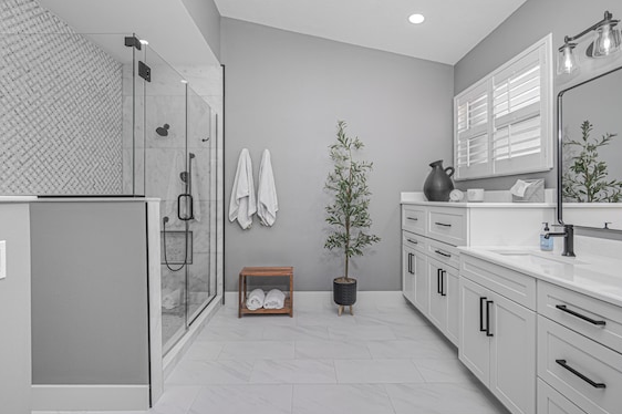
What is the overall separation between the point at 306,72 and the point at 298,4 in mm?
663

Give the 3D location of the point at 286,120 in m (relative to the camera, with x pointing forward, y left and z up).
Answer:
(3.81, 0.26, 0.89)

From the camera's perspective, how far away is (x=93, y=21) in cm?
275

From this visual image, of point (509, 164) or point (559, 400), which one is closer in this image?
point (559, 400)

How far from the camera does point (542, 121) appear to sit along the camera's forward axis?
2.57 metres

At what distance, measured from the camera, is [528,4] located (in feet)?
9.07

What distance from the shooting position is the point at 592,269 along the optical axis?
5.65ft

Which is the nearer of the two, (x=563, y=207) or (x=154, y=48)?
(x=563, y=207)

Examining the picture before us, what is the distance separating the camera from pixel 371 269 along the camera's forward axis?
387cm

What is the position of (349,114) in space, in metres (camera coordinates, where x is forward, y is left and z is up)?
(3.85, -0.39, 0.95)

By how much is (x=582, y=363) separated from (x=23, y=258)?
71.7 inches

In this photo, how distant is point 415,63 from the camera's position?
3879mm

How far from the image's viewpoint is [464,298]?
89.1 inches

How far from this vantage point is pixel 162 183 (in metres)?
2.35

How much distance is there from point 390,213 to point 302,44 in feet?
6.40

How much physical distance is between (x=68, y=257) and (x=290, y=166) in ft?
7.61

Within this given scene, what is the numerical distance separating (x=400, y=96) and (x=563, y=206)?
2025 millimetres

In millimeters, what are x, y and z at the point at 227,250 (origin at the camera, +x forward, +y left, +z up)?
(3780, 867, -455)

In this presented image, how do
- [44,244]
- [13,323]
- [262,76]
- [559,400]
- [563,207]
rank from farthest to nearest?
1. [262,76]
2. [563,207]
3. [44,244]
4. [559,400]
5. [13,323]

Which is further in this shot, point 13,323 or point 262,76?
point 262,76

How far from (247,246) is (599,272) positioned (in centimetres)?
288

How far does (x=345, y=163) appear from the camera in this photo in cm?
384

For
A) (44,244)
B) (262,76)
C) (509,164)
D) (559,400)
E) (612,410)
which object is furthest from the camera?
(262,76)
